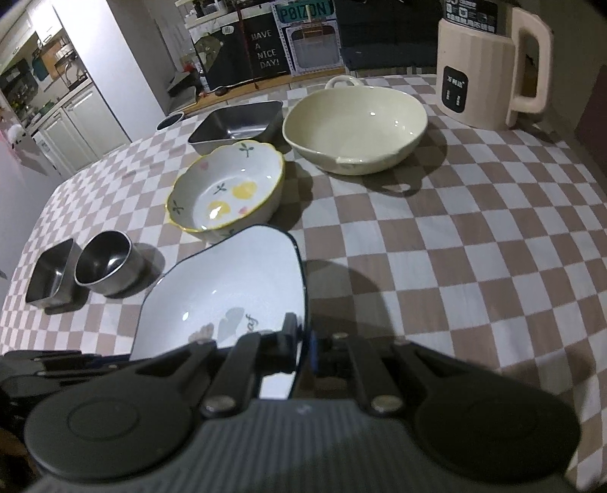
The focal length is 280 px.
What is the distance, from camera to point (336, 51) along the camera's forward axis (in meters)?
1.497

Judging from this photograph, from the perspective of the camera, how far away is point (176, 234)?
1.080ft

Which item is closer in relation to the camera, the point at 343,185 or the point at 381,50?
the point at 343,185

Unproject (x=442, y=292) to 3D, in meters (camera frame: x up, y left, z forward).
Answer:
(-0.030, -0.118, 0.220)

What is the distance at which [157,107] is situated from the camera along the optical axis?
5.649 feet

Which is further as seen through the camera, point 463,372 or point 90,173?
point 90,173

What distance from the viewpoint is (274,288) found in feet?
0.573

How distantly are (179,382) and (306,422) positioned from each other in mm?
34

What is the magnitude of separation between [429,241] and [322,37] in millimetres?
1812

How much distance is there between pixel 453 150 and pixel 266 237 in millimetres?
281

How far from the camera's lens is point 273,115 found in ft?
1.280

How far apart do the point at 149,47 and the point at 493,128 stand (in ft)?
7.587

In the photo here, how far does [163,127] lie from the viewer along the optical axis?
68.99 inches

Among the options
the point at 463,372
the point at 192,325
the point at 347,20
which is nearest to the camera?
the point at 463,372

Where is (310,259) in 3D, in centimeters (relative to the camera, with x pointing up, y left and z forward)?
(-0.2, -0.6, 26.7)

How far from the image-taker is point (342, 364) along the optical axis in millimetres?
88

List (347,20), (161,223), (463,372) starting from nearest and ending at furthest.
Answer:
(463,372), (161,223), (347,20)

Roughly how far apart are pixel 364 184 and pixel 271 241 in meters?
0.172

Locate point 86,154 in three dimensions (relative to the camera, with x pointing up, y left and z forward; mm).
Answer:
(966, 2047, 1943)

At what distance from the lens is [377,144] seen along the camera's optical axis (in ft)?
1.117

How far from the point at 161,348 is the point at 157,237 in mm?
182

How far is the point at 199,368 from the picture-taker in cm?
7.2
